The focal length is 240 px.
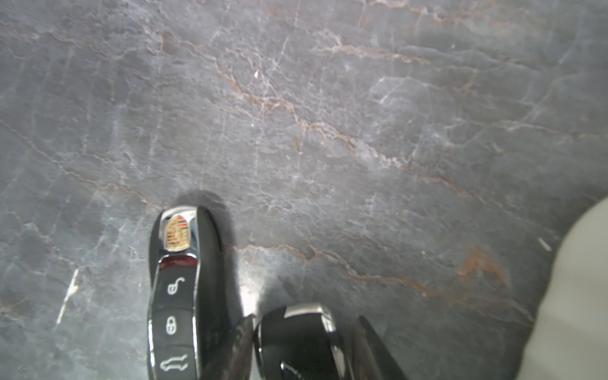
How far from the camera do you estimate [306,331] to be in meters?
0.084

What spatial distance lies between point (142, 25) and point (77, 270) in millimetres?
114

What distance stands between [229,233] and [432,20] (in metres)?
0.124

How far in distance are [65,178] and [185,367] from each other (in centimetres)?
10.2

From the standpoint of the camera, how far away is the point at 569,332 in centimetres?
9.5

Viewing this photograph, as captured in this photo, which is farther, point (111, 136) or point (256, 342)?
point (111, 136)

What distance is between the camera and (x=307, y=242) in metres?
0.104

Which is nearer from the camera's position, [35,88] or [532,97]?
[532,97]

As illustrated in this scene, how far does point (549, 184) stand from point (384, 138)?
0.067 metres

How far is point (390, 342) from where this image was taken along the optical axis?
100 millimetres

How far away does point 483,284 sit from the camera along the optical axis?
0.098 m

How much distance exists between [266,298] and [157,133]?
87 mm

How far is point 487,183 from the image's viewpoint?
9.8cm

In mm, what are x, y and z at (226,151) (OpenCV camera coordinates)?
(-35, -16, 108)

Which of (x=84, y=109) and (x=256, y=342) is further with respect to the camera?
(x=84, y=109)

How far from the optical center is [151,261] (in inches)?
3.75

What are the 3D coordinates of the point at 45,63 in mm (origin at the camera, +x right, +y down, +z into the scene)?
(-129, -59, 117)

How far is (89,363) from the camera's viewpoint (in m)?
0.112

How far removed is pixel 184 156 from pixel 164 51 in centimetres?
4.8

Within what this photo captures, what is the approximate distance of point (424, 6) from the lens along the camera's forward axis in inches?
4.00

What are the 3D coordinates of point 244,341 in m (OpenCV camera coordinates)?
(-0.020, 0.047, 0.080)
